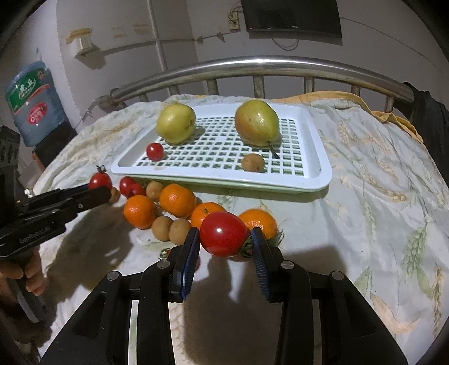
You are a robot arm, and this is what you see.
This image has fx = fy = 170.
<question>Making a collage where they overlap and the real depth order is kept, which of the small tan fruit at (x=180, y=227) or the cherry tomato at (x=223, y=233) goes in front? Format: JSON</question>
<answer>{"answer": "the cherry tomato"}</answer>
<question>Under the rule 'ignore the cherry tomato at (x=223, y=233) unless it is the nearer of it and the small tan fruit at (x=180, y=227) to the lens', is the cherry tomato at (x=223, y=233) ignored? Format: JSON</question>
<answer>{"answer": "no"}</answer>
